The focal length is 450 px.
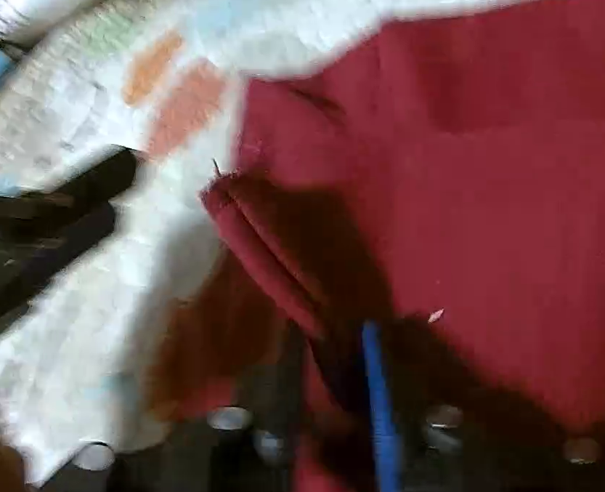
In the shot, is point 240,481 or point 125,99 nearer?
point 240,481

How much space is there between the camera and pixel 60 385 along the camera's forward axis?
0.269 metres

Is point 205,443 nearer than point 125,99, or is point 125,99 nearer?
point 205,443

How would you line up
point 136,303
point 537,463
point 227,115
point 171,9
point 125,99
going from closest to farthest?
point 537,463, point 136,303, point 227,115, point 125,99, point 171,9

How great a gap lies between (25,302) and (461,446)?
137mm

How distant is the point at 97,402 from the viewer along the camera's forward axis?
9.65 inches

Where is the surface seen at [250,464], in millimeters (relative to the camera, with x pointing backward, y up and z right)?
(-71, -38, -9)

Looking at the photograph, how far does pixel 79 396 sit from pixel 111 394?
3.5 cm

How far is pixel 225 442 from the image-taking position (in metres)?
0.070

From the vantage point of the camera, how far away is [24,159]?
493 mm

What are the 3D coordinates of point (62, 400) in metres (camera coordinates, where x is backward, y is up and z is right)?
(-0.262, -0.107, -0.164)

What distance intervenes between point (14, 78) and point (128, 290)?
477 millimetres

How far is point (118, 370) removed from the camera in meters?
0.248

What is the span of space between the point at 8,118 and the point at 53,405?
43.9cm

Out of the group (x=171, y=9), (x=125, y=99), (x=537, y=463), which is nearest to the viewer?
(x=537, y=463)

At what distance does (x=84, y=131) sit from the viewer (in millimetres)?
441

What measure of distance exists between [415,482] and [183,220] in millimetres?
239

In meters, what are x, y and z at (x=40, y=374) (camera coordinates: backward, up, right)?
(-0.285, -0.099, -0.197)

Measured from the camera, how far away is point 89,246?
0.552ft

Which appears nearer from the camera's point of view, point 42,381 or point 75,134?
point 42,381

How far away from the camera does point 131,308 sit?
10.51 inches

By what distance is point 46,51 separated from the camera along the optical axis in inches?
20.42

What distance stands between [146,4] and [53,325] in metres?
0.441
